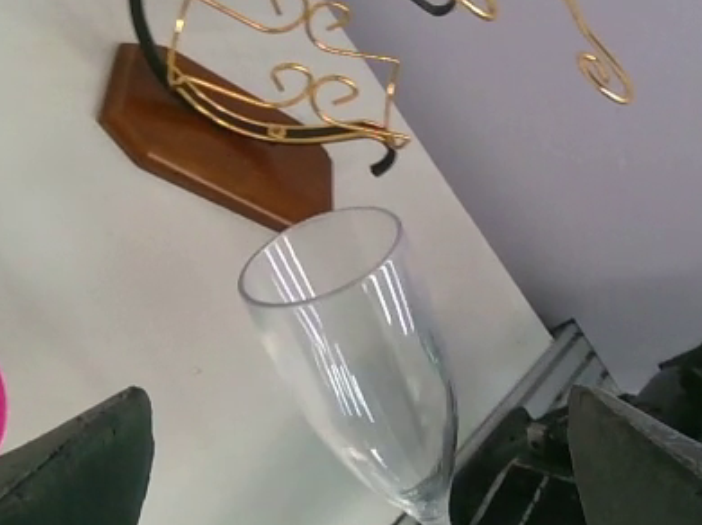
How far does the surface at column 101, row 522 lie from the point of view of this shot? -> 11.7 centimeters
How far does the surface at column 85, row 42 lie from the point of view of this shot? -> 57.1 centimeters
How far does the surface at column 125, row 173 lie from the point of view of this shot? -> 53.1 centimeters
